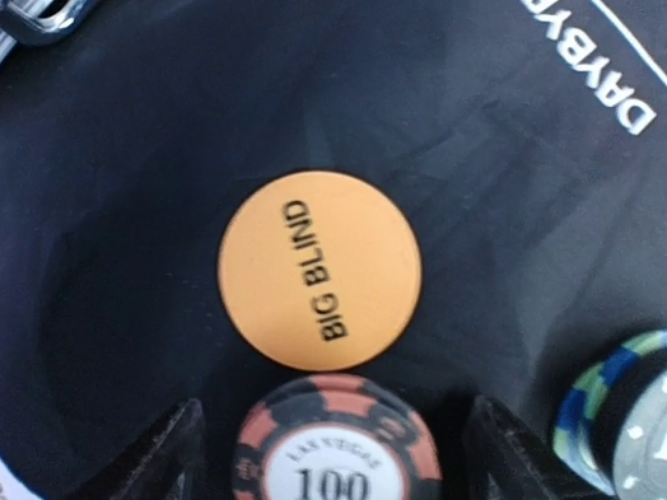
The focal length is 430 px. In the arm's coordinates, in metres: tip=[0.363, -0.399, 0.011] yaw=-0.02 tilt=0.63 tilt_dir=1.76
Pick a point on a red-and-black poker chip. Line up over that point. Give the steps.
Red-and-black poker chip: at (336, 465)
Going straight down, the gripper lands at: (335, 422)
Offset right in the image ≈ 0.003 m
Offset up in the image ≈ -0.001 m
Image right, in the arm's axes = (cos(yaw), sin(yaw)) = (cos(-0.02), sin(-0.02)) = (1.000, -0.020)
Image up, in the arm's axes = (-sin(yaw), cos(yaw)) = (0.020, 1.000)
Move = offset right × image right + offset up × image up = 0.003 × (1.000, -0.020) + (-0.001) × (0.020, 1.000) = (0.003, -0.001) m
Target = tip + move = (0.363, -0.399) + (0.003, -0.001) = (0.366, -0.400) m
Length of the move = √(0.003² + (-0.001)²) = 0.003 m
Lined up before moving (within 0.02 m)? 0.003 < 0.02, so yes
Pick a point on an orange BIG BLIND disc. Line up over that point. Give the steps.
Orange BIG BLIND disc: at (318, 271)
Going straight down, the gripper lands at: (335, 422)
Offset right in the image ≈ -0.005 m
Offset up in the image ≈ 0.036 m
Image right, in the arm's axes = (cos(yaw), sin(yaw)) = (cos(-0.02), sin(-0.02)) = (1.000, -0.020)
Image up, in the arm's axes = (-sin(yaw), cos(yaw)) = (0.020, 1.000)
Move = offset right × image right + offset up × image up = -0.005 × (1.000, -0.020) + 0.036 × (0.020, 1.000) = (-0.004, 0.036) m
Target = tip + move = (0.363, -0.399) + (-0.004, 0.036) = (0.359, -0.363) m
Length of the move = √((-0.004)² + 0.036²) = 0.036 m
Lined up before moving (within 0.02 m)? 0.036 ≥ 0.02, so no
